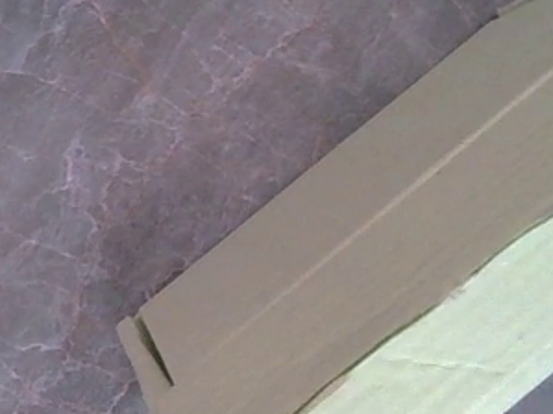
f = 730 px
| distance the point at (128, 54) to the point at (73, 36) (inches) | 0.7 |
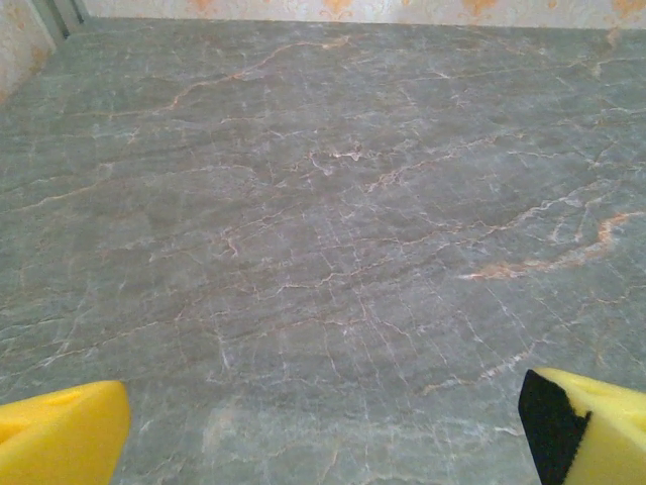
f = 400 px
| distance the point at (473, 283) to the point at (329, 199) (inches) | 4.0 |
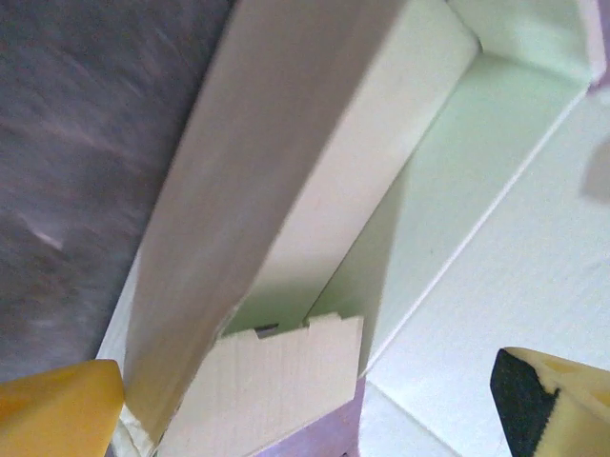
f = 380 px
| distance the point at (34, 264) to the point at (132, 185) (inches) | 1.1 |
